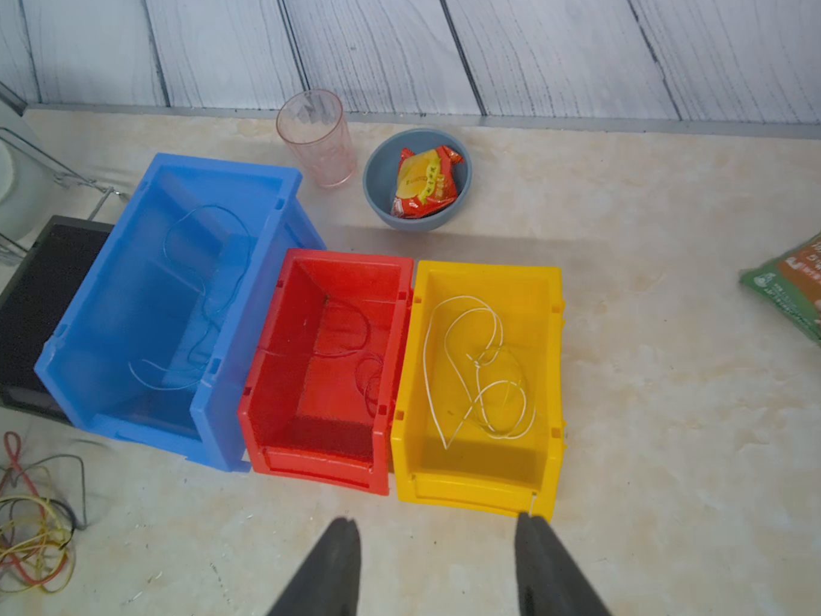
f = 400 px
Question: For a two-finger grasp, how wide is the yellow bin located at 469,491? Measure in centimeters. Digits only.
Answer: 11.9

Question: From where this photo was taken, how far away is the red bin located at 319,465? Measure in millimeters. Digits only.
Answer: 328

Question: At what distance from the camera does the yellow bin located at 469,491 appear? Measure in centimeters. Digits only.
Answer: 30.9

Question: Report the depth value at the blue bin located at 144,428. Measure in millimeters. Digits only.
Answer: 343

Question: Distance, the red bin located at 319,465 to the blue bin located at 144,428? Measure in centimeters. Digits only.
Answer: 15.6

